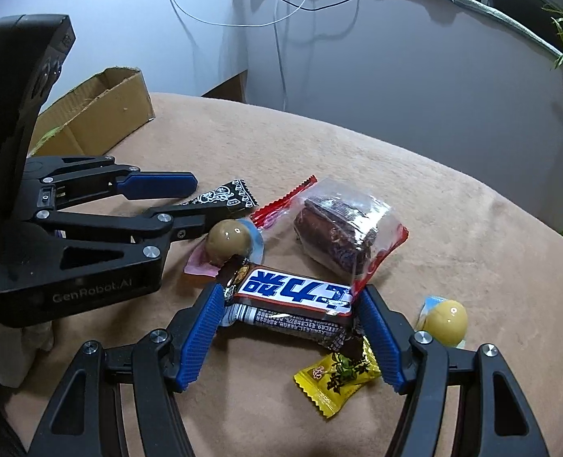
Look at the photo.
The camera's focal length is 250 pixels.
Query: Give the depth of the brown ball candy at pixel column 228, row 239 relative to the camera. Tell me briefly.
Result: About 135 mm from the camera.
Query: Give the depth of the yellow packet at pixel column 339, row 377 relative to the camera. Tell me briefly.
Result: About 99 mm from the camera.
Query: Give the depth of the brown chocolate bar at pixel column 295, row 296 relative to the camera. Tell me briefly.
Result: About 111 mm from the camera.
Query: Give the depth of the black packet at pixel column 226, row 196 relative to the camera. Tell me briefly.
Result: About 160 mm from the camera.
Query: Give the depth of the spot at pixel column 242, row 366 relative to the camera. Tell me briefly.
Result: About 111 mm from the camera.
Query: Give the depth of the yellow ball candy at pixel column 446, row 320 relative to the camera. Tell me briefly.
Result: About 101 mm from the camera.
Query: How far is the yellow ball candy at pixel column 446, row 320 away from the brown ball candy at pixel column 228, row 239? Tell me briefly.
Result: approx 125 mm
